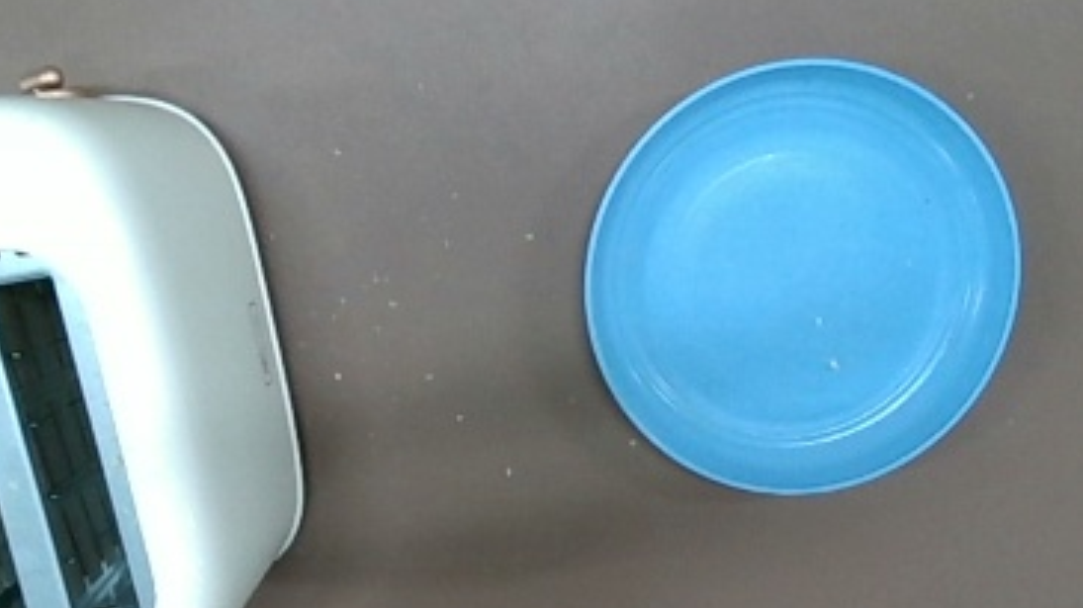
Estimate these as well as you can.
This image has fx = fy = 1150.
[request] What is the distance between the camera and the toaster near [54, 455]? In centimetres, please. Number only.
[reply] 42.9
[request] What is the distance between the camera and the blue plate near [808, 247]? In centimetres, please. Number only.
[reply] 53.8
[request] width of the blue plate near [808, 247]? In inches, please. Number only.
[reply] 7.8
